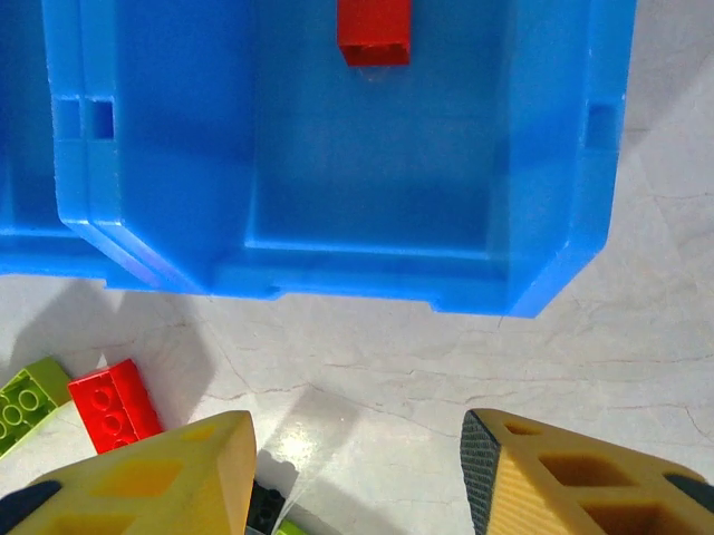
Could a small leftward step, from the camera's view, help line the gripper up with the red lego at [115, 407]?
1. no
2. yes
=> 2
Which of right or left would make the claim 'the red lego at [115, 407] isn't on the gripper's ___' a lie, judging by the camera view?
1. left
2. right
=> 1
